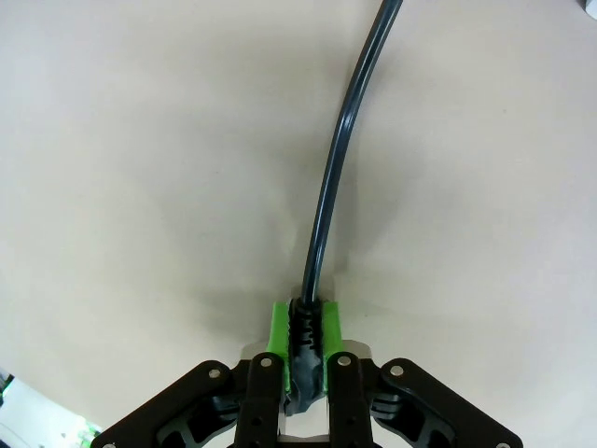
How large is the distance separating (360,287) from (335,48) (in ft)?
0.347

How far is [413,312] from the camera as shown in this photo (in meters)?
0.160

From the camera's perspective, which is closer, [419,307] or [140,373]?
[419,307]

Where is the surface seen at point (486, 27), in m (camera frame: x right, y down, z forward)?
(0.079, -0.086, 0.108)

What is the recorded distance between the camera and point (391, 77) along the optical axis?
0.121 m

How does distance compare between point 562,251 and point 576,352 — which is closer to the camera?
point 562,251

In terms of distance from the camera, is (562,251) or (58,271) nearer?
(562,251)

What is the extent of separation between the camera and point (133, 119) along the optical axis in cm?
13.4

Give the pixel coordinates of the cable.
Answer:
[328, 205]

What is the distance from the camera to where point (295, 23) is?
0.115 m

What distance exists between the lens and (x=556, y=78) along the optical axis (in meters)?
0.111

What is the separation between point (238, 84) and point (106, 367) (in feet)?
0.653

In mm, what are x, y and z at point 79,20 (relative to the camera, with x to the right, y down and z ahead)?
(-106, -103, 115)

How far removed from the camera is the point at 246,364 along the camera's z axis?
109mm

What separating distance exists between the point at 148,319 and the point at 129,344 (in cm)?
3.0

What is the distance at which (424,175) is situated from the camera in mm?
135

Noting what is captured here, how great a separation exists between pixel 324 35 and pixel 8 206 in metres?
0.204

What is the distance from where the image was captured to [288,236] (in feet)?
0.490
